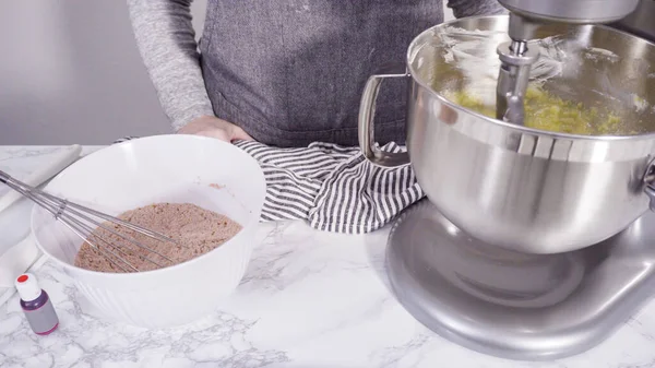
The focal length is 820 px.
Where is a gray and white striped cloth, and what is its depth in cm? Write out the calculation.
Location: (331, 186)
Edge pixels: (119, 140), (418, 199)
Size in pixels = √((418 - 119)² + (199 - 140)²) = 305 px
Actual size ≈ 37.2 cm
Depth = focal length · actual size / size in pixels = 820 · 37.2 / 305 = 100.0 cm
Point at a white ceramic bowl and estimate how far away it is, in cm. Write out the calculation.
Location: (152, 186)
Edge pixels: (58, 262), (263, 179)
Size in pixels = √((263 - 58)² + (262 - 179)²) = 221 px
Actual size ≈ 25.1 cm
Depth = focal length · actual size / size in pixels = 820 · 25.1 / 221 = 93.1 cm
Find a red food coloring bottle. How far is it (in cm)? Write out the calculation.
Location: (36, 305)
Edge pixels: (22, 274), (49, 333)
Size in pixels = √((49 - 22)² + (333 - 274)²) = 65 px
Actual size ≈ 6.6 cm
Depth = focal length · actual size / size in pixels = 820 · 6.6 / 65 = 83.3 cm
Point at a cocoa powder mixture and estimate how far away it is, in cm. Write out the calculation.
Location: (161, 221)
Edge pixels: (75, 258), (237, 223)
Size in pixels = √((237 - 75)² + (258 - 223)²) = 166 px
Actual size ≈ 18.0 cm
Depth = focal length · actual size / size in pixels = 820 · 18.0 / 166 = 88.9 cm
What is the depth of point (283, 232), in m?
0.981
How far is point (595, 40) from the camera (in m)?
0.867
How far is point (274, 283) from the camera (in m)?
0.908
